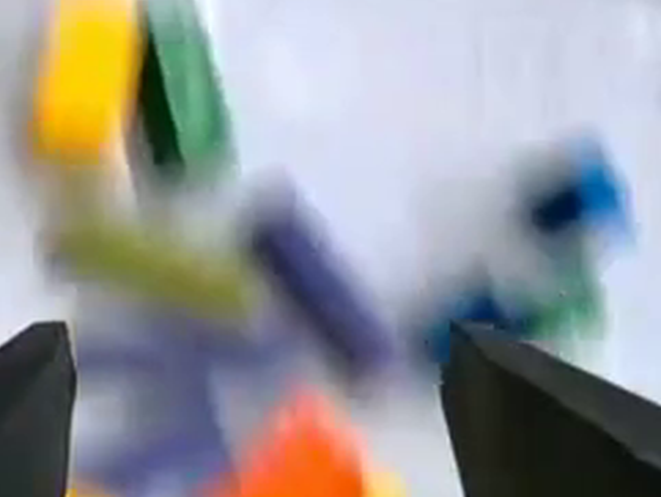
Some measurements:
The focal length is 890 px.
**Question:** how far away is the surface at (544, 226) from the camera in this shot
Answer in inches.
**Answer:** 15.6 inches

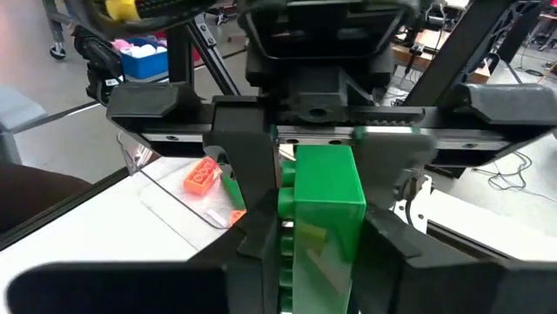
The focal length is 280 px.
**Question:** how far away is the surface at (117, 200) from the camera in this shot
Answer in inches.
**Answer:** 16.2 inches

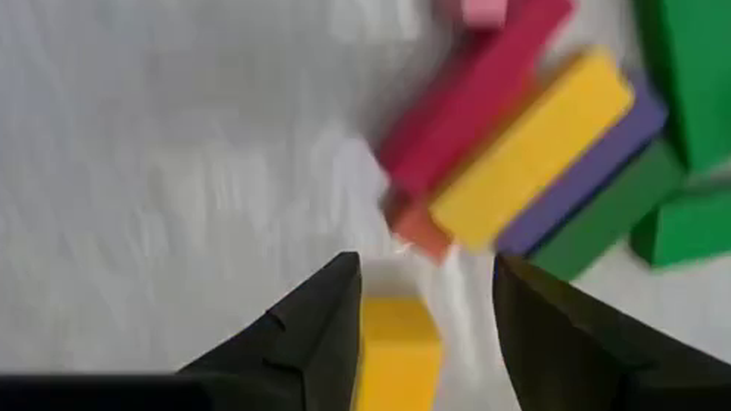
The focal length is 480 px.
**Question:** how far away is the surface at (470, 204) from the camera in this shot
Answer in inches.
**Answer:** 6.0 inches

